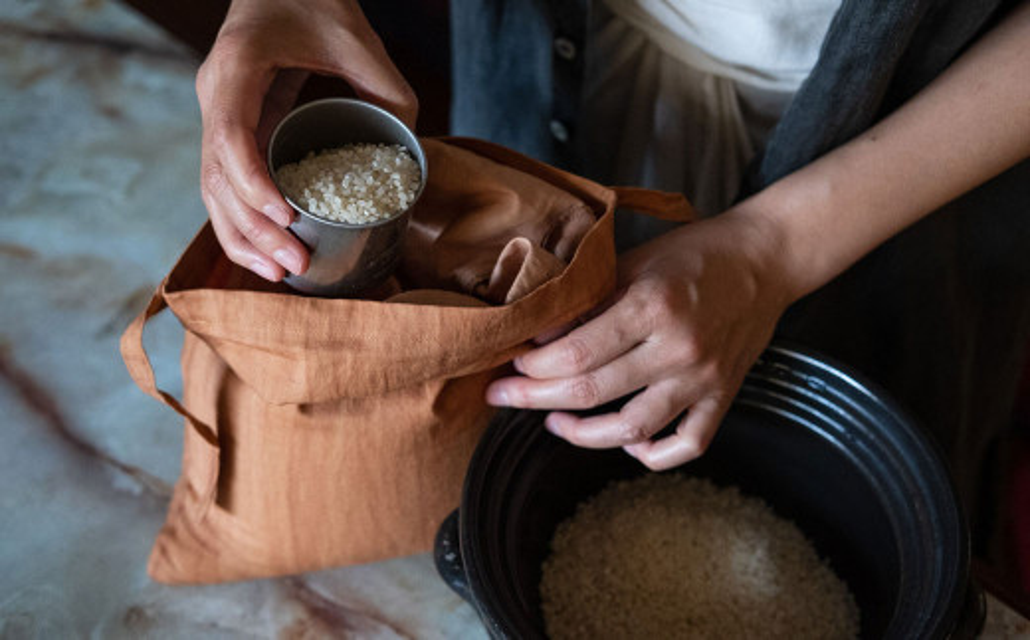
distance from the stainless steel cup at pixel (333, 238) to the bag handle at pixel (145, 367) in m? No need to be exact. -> Around 0.12m, point to point.
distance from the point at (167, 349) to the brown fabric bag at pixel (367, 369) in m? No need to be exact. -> Around 0.27m, point to point.
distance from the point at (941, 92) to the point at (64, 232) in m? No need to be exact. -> Around 0.56m, point to point.
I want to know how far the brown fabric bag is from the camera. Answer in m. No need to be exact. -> 0.65m from the camera.
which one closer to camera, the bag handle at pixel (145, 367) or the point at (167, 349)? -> The bag handle at pixel (145, 367) is closest.
